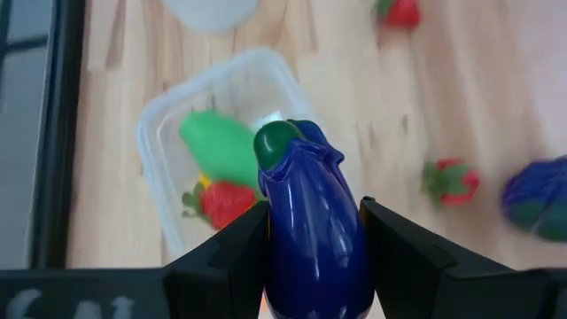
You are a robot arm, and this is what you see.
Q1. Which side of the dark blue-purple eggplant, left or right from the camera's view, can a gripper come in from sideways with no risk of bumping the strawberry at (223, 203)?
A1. right

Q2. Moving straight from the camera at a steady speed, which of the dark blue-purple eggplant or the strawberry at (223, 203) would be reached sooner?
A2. the dark blue-purple eggplant

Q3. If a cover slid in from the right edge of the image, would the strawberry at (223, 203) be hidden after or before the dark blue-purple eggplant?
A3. after

